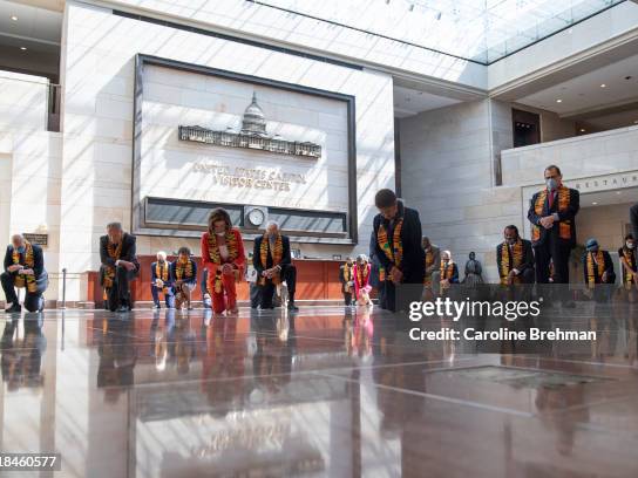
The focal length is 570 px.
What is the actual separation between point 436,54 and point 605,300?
45.0ft

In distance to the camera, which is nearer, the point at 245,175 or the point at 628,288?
the point at 628,288

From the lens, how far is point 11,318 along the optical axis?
24.8 ft

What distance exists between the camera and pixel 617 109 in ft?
80.1

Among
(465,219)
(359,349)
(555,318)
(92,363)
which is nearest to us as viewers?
(92,363)

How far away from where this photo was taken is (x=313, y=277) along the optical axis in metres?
18.6

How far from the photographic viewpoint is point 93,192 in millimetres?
15913

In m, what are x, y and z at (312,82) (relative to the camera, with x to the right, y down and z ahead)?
(-0.22, -5.36, 19.62)

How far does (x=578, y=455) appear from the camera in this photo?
83cm

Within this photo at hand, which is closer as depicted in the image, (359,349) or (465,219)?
(359,349)

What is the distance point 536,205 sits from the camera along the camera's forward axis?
669cm

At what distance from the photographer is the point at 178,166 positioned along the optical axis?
1706 cm

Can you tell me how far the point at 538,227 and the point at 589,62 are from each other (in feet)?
51.0

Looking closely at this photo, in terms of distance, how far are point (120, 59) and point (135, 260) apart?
31.9 feet

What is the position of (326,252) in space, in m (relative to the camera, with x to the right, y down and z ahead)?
(0.26, 0.45, 19.09)

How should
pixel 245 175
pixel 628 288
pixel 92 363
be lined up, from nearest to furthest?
pixel 92 363 → pixel 628 288 → pixel 245 175

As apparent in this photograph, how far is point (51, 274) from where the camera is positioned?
15156mm

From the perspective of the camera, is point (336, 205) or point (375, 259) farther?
point (336, 205)

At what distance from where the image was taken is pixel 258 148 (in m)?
18.3

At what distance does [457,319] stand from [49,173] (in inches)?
539

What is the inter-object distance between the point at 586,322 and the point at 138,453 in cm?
439

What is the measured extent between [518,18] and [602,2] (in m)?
2.85

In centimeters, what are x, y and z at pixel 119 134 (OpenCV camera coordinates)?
(-570, -299, 1646)
